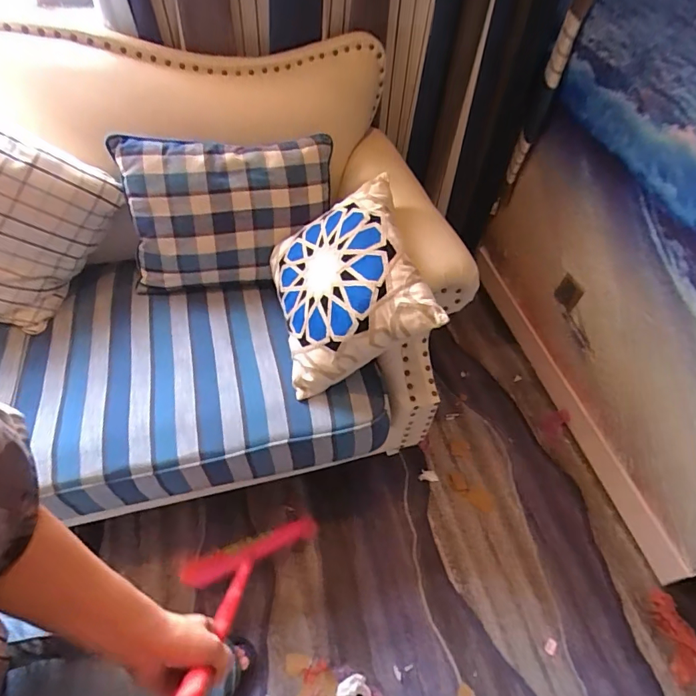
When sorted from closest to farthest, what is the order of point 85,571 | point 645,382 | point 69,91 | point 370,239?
point 85,571 < point 370,239 < point 69,91 < point 645,382

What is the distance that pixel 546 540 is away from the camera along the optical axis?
128.1 centimetres

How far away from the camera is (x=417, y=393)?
44.67 inches

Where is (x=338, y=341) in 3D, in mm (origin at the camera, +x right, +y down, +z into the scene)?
(-20, -13, 955)

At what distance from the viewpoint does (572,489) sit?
1.44 metres

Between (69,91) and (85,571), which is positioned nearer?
(85,571)

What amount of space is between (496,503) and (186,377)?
928 millimetres

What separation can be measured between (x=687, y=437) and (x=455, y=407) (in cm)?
60.8

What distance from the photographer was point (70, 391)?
3.473ft

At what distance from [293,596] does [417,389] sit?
23.62 inches

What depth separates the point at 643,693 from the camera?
1091 mm

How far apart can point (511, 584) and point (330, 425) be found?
676 millimetres

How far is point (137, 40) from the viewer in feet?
3.57

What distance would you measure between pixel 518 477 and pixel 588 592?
1.081 ft

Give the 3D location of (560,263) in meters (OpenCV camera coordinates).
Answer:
(0.682, -0.272, 1.490)

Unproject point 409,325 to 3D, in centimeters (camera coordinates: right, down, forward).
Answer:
(12.0, -4.4, 90.7)

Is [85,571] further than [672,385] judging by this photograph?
No

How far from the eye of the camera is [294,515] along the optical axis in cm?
128.2

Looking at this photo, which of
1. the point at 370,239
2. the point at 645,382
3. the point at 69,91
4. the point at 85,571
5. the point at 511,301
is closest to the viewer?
the point at 85,571

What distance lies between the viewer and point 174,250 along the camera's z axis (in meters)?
1.11

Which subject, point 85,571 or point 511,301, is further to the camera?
point 511,301

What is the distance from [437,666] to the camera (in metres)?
1.09

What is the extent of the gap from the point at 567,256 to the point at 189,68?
3.937 feet
